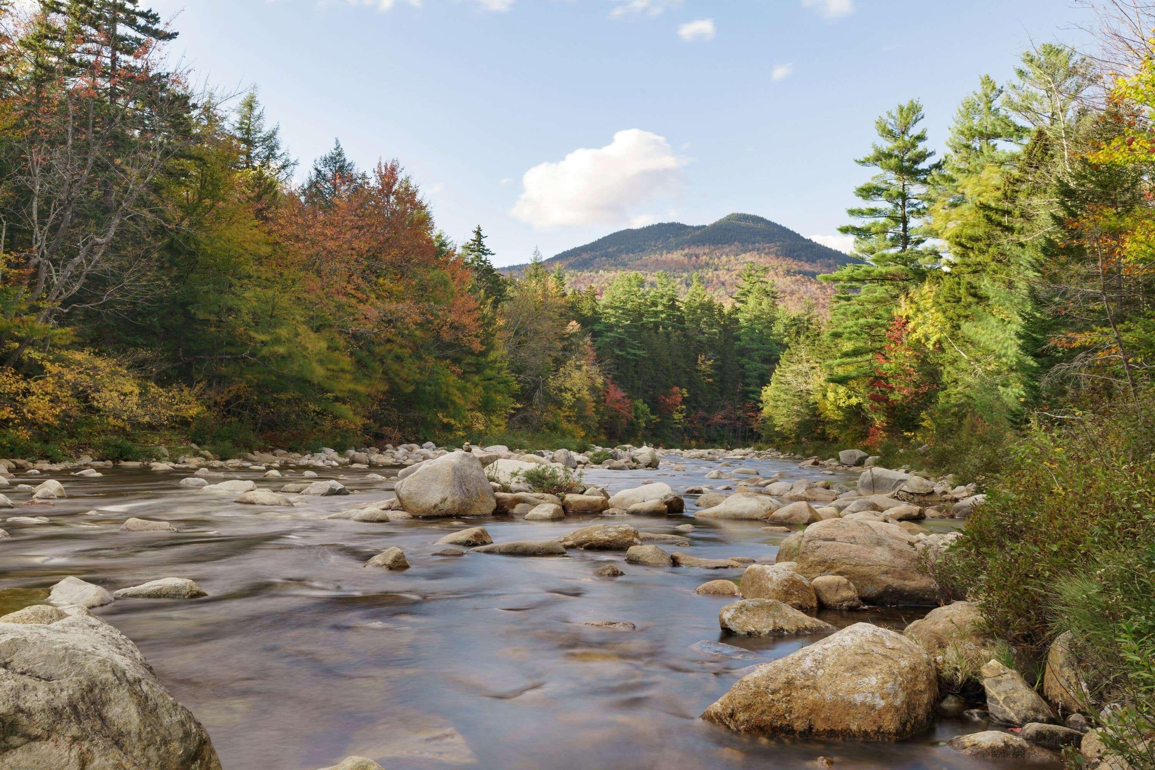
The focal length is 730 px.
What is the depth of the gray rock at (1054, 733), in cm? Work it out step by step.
Opposite edges: (1020, 729), (1080, 742)
Physical size ≈ 32.7 cm
Size in the image = √((1080 - 1020)² + (742 - 729)²) = 61 px
Distance = focal length · physical size / size in the image = 730 · 32.7 / 61 = 391.3 cm
